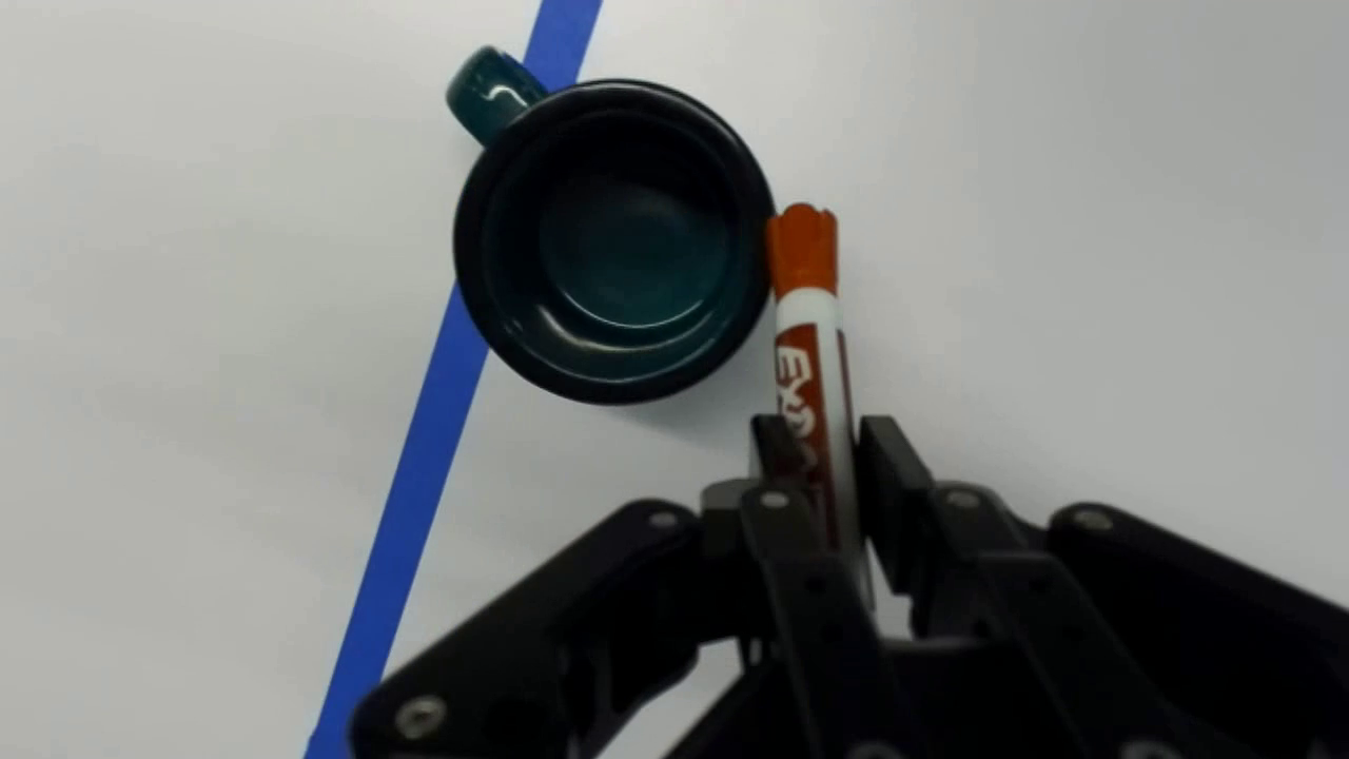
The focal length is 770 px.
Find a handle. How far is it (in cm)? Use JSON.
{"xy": [493, 91], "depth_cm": 26.9}
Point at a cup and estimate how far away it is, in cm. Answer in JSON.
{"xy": [616, 201], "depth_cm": 25.7}
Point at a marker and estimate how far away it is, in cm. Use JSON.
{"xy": [813, 393], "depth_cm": 17.6}
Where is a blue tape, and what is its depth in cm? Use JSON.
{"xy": [401, 539], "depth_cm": 36.8}
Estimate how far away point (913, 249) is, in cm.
33.1
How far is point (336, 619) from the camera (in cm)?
37.9
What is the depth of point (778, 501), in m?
0.127
